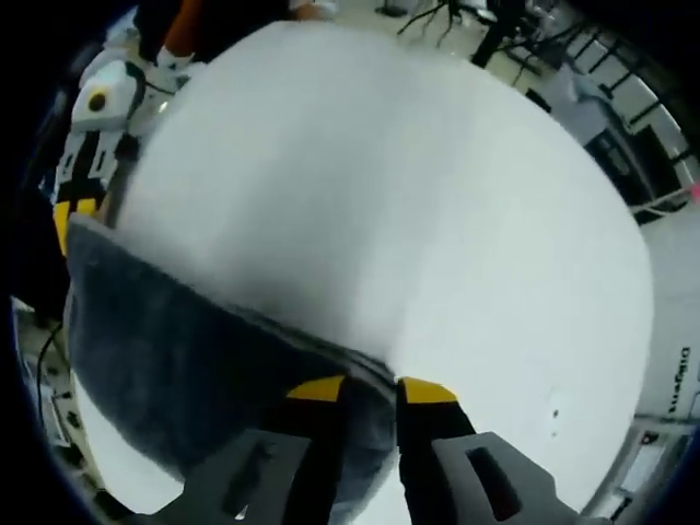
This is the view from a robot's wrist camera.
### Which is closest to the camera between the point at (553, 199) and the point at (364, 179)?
the point at (364, 179)

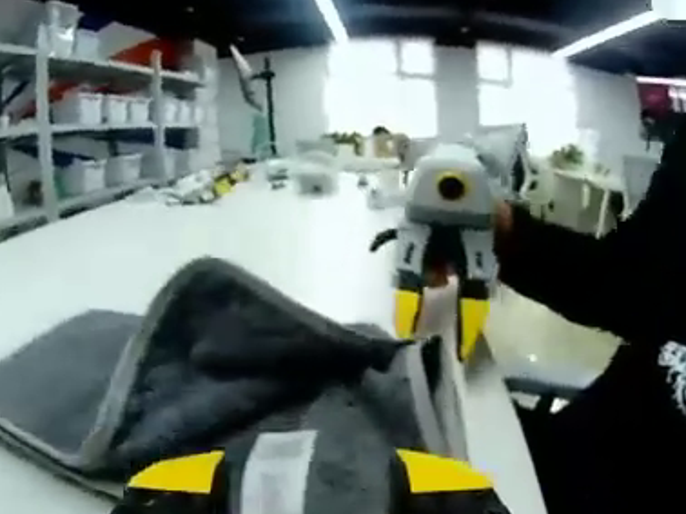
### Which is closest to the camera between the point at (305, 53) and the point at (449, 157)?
the point at (449, 157)

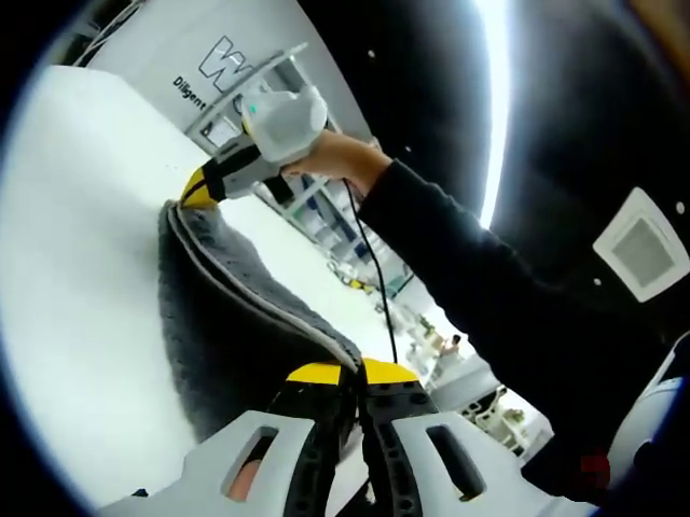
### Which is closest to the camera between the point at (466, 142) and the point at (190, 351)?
the point at (190, 351)

